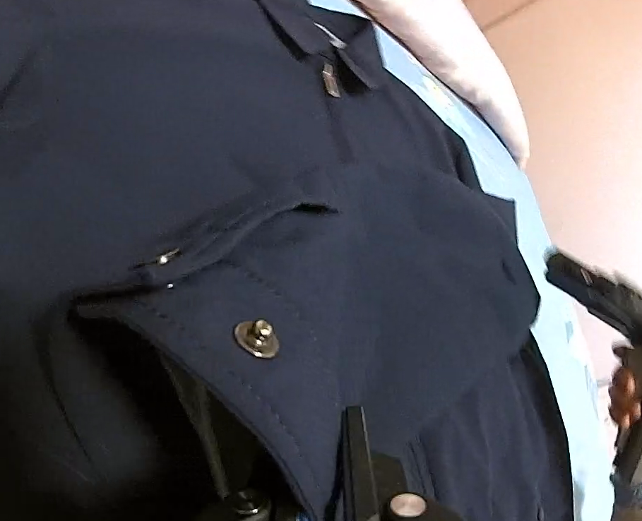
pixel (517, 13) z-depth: 124.2 cm
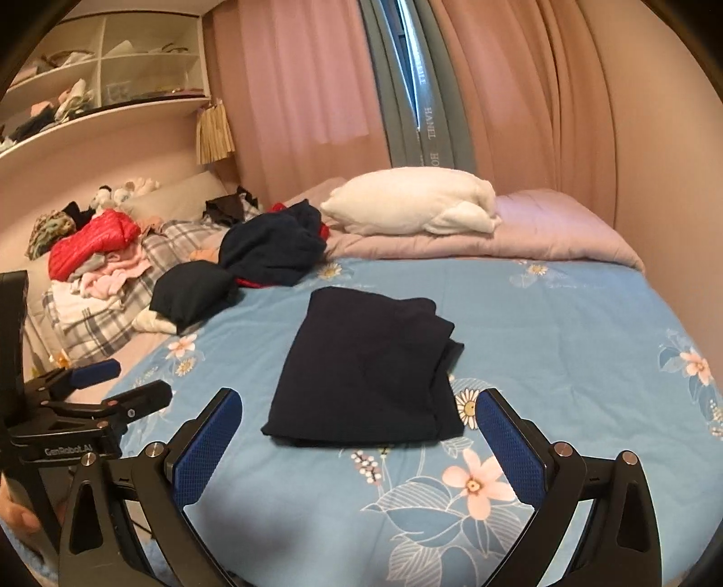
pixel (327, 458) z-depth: 31.2 cm
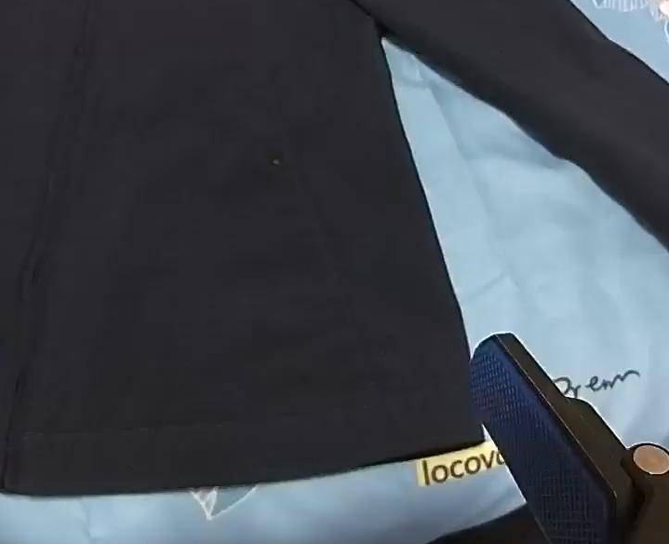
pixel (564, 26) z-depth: 35.9 cm
